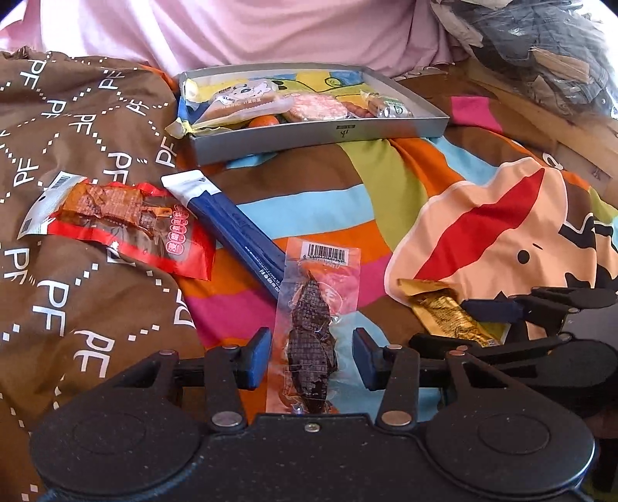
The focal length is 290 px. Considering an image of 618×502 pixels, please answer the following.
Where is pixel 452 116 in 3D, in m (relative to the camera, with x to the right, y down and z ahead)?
(0.219, -0.234, 0.368)

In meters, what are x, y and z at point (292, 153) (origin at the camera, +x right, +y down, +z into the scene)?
(-0.022, -0.123, 0.298)

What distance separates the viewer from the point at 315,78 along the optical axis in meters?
0.45

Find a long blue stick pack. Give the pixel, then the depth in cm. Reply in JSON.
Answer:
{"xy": [231, 228], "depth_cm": 21.6}

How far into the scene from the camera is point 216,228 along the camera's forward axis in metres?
0.21

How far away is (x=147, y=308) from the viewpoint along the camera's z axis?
159 mm

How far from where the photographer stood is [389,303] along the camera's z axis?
225mm

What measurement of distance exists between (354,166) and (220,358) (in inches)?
10.17

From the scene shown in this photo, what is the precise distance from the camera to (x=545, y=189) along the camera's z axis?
0.28m

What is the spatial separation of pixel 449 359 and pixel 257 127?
258 mm

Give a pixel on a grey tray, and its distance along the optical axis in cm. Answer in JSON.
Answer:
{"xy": [317, 136], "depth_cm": 29.5}

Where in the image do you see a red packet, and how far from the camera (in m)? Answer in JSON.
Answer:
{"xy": [128, 224], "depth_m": 0.174}

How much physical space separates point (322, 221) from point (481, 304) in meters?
0.15

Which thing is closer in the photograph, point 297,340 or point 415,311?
point 297,340

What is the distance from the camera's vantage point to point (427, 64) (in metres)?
0.50

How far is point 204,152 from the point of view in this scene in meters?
0.26

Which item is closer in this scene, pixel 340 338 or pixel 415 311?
pixel 340 338

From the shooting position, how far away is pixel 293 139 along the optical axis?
0.29 m

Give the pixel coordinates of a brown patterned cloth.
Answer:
[77,128]

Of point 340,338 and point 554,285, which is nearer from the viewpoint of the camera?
point 340,338

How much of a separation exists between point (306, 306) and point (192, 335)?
71mm
